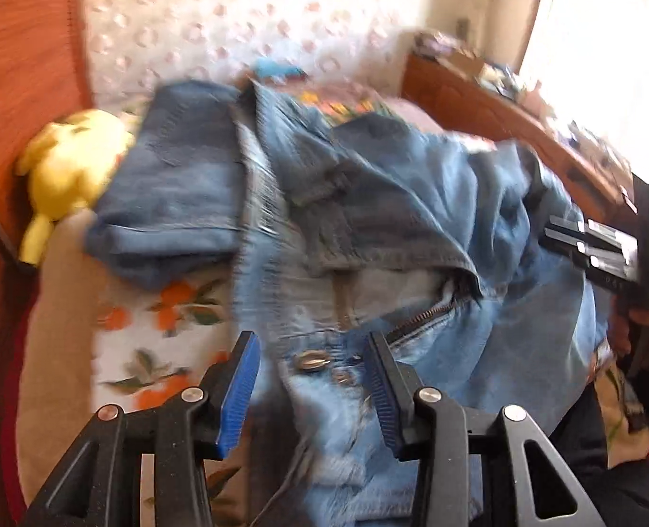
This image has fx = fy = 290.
The point at (467, 41) lies at roughly 148 centimeters from the camera.
With the point at (468, 342) set to zero depth, the point at (395, 149) sits at 12 centimeters.
The distance from the camera to the point at (195, 137) is 24 centimeters.
Relative to the camera, the point at (188, 52) sits at a depth of 135 centimeters.
The distance from the point at (467, 41) to the point at (468, 342) is 230 centimeters.
